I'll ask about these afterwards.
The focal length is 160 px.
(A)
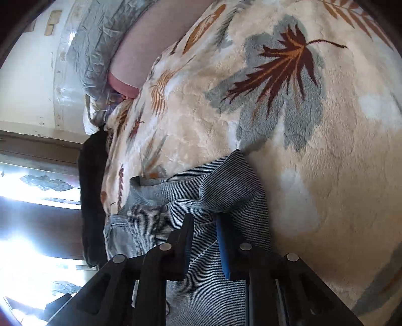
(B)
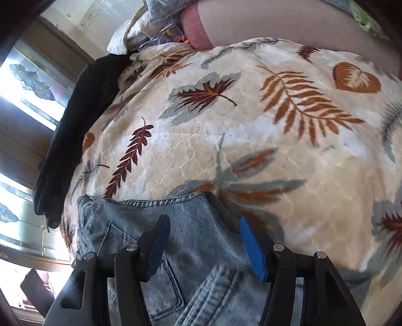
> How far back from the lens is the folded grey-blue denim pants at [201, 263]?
14.1 centimeters
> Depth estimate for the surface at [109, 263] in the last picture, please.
6.1 centimeters
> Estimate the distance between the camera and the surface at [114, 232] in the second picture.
17.1 centimeters
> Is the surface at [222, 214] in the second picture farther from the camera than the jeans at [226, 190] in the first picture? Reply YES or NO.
YES
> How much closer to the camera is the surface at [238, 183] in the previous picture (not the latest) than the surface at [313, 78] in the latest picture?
6.3 centimeters
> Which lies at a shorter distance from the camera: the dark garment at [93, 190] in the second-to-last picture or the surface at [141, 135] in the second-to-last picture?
The surface at [141, 135] in the second-to-last picture
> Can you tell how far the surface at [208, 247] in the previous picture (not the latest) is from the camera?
11.3 centimeters
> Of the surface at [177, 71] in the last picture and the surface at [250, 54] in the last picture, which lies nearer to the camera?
The surface at [250, 54] in the last picture
